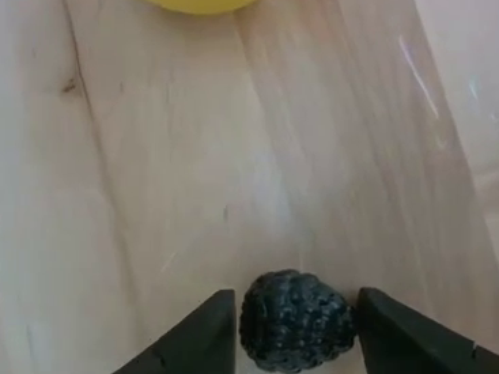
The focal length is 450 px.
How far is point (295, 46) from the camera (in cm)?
10.8
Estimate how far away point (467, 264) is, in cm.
10.3
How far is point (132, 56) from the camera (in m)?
0.115
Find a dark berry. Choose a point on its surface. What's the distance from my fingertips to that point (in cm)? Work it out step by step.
Where the fingertips would meet: pixel (309, 311), depth ≈ 10.9 cm
Dark berry: pixel (298, 332), depth ≈ 9.6 cm
Ahead = object depth - fingertip depth = 9.6 - 10.9 = -1.3 cm
Right of the fingertips ≈ -0.4 cm
Down from the fingertips ≈ 0.2 cm
Straight-line distance = sqrt(ahead^2 + right^2 + down^2) = sqrt((-1.3)^2 + (-0.4)^2 + 0.2^2) = 1.4 cm
